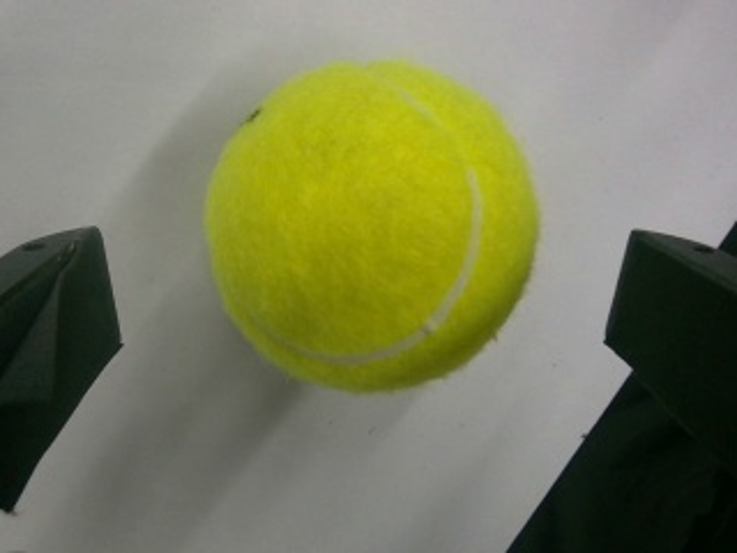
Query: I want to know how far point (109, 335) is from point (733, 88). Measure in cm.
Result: Just about 20.8 cm.
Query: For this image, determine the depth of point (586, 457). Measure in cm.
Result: That's 23.9 cm.
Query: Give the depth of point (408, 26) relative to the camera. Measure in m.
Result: That's 0.137 m.
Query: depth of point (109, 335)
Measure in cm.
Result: Roughly 8.4 cm from the viewpoint.
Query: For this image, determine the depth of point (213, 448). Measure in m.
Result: Somewhere near 0.137 m.
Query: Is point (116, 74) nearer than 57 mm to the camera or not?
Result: No.
